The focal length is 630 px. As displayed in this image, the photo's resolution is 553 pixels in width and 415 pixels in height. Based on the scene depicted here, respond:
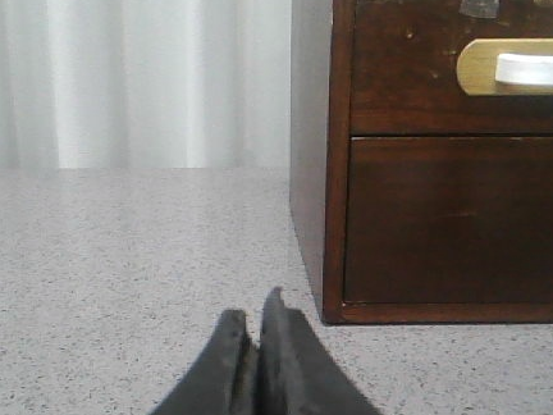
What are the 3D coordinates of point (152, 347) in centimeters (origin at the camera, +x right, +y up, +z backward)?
(-6.9, -7.8, -35.0)

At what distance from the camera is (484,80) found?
1.103 ft

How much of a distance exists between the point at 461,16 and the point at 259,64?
17.74 inches

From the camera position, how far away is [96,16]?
0.723 m

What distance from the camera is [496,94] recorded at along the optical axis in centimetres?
33.8

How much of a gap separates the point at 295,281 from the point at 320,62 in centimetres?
15.5

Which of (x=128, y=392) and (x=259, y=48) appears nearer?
(x=128, y=392)

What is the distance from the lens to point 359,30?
32.9cm

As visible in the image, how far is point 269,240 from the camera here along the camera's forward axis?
524 mm

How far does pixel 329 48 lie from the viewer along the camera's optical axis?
33.8cm

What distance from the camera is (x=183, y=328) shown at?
372 mm

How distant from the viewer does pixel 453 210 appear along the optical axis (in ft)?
1.170

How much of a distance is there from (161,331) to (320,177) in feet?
0.428

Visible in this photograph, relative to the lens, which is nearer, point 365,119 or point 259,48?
point 365,119

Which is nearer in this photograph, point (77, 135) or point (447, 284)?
point (447, 284)

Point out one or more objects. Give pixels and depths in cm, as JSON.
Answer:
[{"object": "drawer", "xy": [507, 60], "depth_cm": 32.1}]

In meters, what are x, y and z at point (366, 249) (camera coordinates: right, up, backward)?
(0.052, -0.024, -0.361)

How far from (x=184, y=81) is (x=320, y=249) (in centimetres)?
44.0
